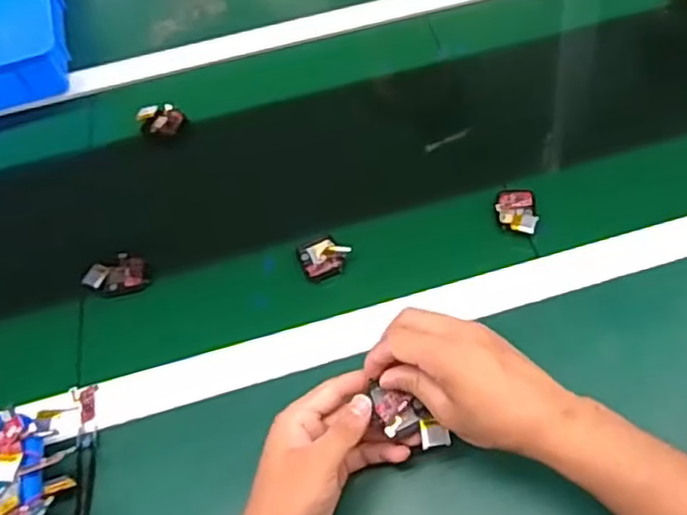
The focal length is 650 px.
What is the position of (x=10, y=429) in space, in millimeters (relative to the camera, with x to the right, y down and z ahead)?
(-238, 126, 524)

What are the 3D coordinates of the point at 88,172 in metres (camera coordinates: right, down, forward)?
(-0.424, -0.144, 1.202)

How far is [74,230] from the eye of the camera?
4.050 ft

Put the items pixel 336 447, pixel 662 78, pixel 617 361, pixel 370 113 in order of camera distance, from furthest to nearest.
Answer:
pixel 370 113
pixel 662 78
pixel 617 361
pixel 336 447

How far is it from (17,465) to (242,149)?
2.527 ft

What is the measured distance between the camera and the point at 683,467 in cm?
36.1

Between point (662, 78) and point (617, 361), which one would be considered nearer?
point (617, 361)

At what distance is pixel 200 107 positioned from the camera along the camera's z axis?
0.837 metres

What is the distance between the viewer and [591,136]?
0.965m

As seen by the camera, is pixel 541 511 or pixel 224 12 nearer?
pixel 541 511

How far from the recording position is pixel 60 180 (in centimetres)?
120.5

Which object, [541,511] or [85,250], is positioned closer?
[541,511]

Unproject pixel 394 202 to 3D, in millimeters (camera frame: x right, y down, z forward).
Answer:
(100, -102, 1224)

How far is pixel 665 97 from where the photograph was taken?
0.958m

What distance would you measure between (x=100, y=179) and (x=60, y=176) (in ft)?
0.198

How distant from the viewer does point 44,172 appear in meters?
1.191

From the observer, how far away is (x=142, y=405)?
572 mm

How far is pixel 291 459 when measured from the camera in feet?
1.396

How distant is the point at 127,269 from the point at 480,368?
1.219 ft

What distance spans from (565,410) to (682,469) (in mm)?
75

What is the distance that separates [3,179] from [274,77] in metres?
0.575

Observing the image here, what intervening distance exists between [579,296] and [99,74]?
0.613 meters

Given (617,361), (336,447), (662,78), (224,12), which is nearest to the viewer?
(336,447)
